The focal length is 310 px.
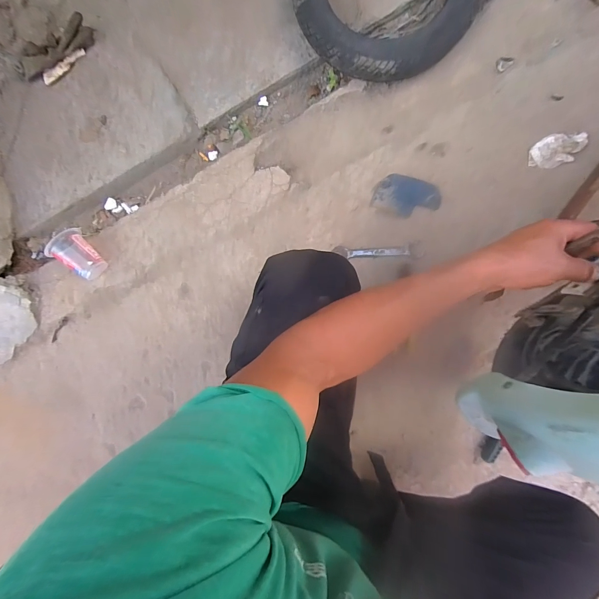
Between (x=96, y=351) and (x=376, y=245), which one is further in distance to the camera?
(x=96, y=351)

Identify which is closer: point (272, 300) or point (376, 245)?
point (272, 300)

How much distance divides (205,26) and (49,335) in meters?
0.822

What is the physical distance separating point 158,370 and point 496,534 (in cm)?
74.5

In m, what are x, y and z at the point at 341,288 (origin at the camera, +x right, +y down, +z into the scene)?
(0.058, -0.015, 0.429)

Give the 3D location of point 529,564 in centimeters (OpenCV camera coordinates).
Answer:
(34.3, 39.6, 46.6)

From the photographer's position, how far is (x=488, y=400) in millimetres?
400

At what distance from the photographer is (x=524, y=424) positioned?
0.349 metres

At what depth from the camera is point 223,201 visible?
0.710 meters

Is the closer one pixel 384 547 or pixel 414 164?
pixel 384 547

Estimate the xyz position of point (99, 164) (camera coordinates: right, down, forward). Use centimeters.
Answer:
(-46.2, -31.3, 72.3)

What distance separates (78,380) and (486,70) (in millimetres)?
1205

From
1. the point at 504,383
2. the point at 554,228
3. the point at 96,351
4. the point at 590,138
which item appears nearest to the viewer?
the point at 554,228

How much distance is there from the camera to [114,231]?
0.737 m

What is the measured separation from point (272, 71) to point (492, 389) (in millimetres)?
732

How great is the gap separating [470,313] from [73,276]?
3.043 feet

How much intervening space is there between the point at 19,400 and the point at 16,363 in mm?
147

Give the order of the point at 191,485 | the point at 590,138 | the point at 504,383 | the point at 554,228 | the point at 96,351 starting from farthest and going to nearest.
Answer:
the point at 96,351
the point at 590,138
the point at 504,383
the point at 554,228
the point at 191,485

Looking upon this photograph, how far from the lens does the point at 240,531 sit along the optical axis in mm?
156

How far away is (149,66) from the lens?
688mm

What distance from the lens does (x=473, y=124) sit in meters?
0.647

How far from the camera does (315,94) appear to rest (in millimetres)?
700

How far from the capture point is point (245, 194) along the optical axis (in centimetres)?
70.3
